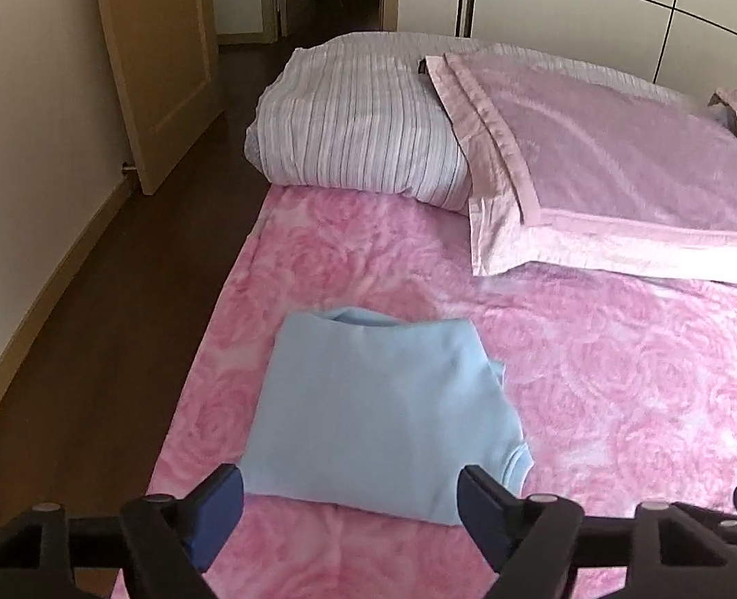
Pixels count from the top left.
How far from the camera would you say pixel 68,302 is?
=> 139cm.
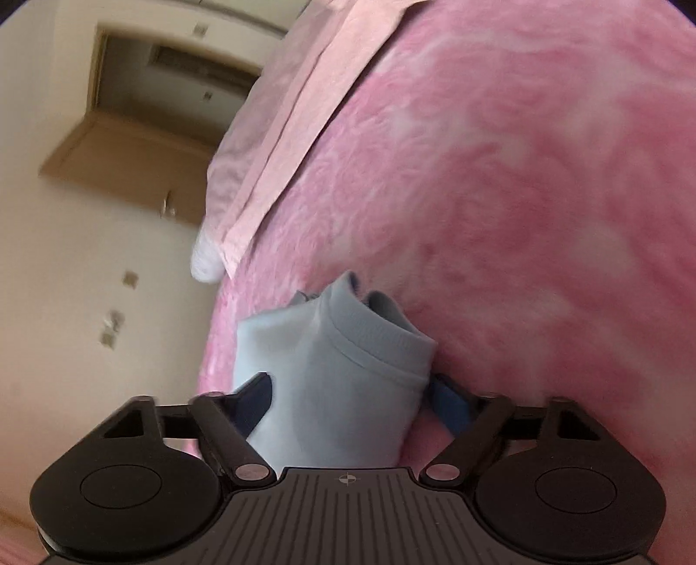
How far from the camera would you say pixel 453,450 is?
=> 7cm.
